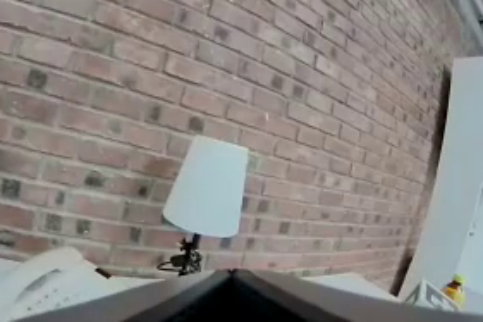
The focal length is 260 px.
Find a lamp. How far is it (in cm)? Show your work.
Position in the image: (208, 191)
Edge pixels: (166, 202), (240, 212)
Size in pixels = sqrt((240 - 166)**2 + (212 - 202)**2) = 75 px
Physical size ~ 14.2 cm
Distance from the camera = focal length * physical size / size in pixels = 260 * 14.2 / 75 = 49.2 cm
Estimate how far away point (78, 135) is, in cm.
50.1
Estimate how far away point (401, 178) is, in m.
1.131
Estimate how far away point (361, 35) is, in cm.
88.3
